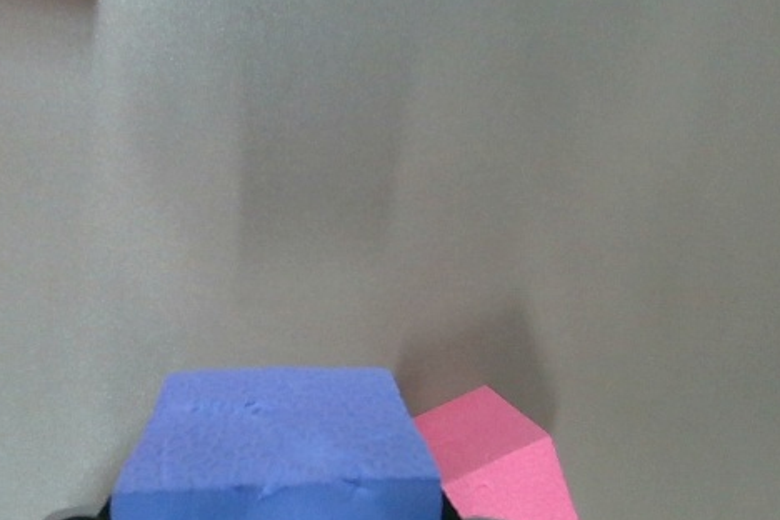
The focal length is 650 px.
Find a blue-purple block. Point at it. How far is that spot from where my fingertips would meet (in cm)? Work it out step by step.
Where the fingertips would meet: pixel (284, 498), depth ≈ 16.4 cm
Blue-purple block: pixel (277, 497), depth ≈ 11.0 cm
Ahead = object depth - fingertip depth = 11.0 - 16.4 = -5.4 cm
Right of the fingertips ≈ 0.2 cm
Down from the fingertips ≈ -2.1 cm
Straight-line distance = √(ahead² + right² + down²) = √((-5.4)² + 0.2² + (-2.1)²) = 5.8 cm
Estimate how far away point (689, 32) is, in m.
0.294
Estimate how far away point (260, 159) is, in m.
0.271
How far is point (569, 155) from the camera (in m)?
0.292
